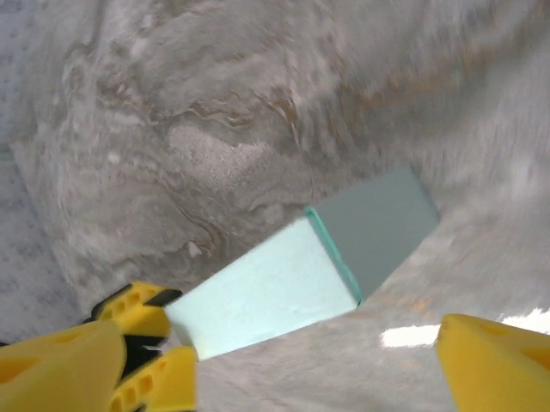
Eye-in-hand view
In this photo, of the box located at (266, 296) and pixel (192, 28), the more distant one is pixel (192, 28).
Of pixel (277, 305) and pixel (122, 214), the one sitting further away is pixel (122, 214).
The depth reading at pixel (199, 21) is 27.9 cm.
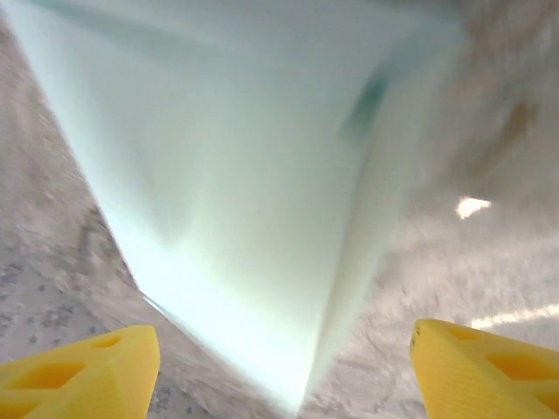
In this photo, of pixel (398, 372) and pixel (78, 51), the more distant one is pixel (398, 372).
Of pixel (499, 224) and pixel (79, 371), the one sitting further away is pixel (499, 224).
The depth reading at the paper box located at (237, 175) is 13.0 cm.
